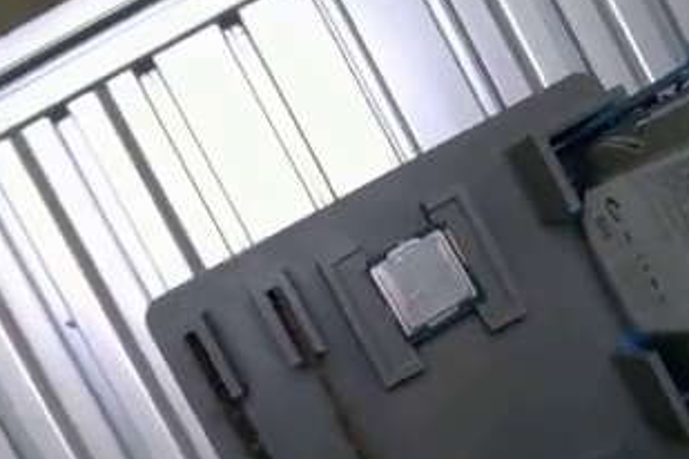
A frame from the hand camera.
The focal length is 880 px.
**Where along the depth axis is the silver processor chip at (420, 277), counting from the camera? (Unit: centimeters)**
Depth: 34 centimeters.

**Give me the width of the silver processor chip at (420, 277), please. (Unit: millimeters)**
That'd be about 34 millimeters.

